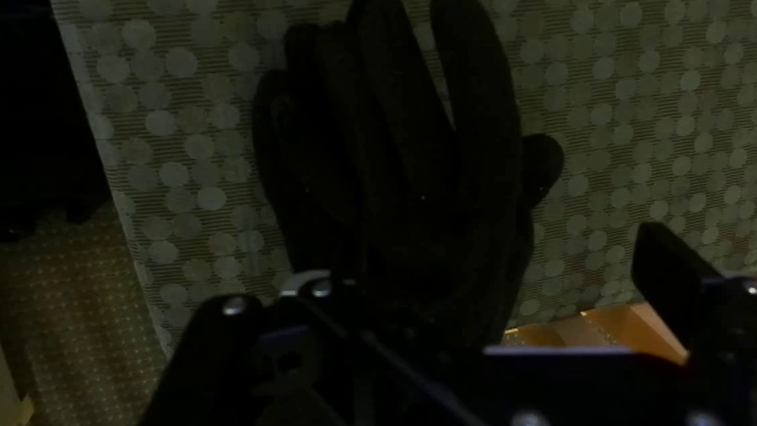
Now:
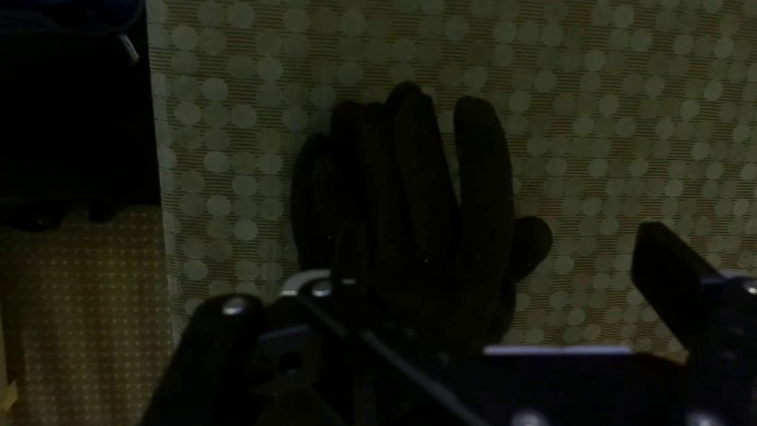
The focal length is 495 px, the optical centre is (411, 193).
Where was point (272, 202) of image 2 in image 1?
[236, 162]
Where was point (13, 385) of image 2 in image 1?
[26, 398]
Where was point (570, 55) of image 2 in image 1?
out of view
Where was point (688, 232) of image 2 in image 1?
[710, 128]
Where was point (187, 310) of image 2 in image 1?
[164, 300]
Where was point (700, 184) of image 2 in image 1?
[719, 72]
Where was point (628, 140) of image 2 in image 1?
[634, 30]
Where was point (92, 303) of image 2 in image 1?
[89, 306]
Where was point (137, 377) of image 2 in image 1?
[152, 372]
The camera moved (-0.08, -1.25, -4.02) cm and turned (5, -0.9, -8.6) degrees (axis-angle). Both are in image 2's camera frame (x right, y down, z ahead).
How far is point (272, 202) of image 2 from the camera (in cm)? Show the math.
Match in image 1: (236, 162)
Lens distortion: small
Corrected for the turn = (236, 162) rotated by (-5, 0.9, 8.6) degrees = (249, 180)
Shift in x = 249 - 272 = -23 px
Pixels from centre = 249 - 411 = -162 px
Depth = (focal length · move right - pixels from centre · move ahead) / shift = (495 · (-0.08) - (-162) · (-4.02)) / (-23) = (-39.6 - 651.24) / (-23) = -690.84 / (-23) = 30.0 cm
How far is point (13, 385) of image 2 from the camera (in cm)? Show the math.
Match in image 1: (26, 398)
Lens distortion: small
Corrected for the turn = (26, 398) rotated by (-5, 0.9, 8.6) degrees = (-5, 386)
Shift in x = -5 - 13 = -18 px
Pixels from centre = -5 - 411 = -416 px
Depth = (focal length · move right - pixels from centre · move ahead) / shift = (495 · (-0.08) - (-416) · (-4.02)) / (-18) = (-39.6 - 1672.32) / (-18) = -1711.92 / (-18) = 95.1 cm
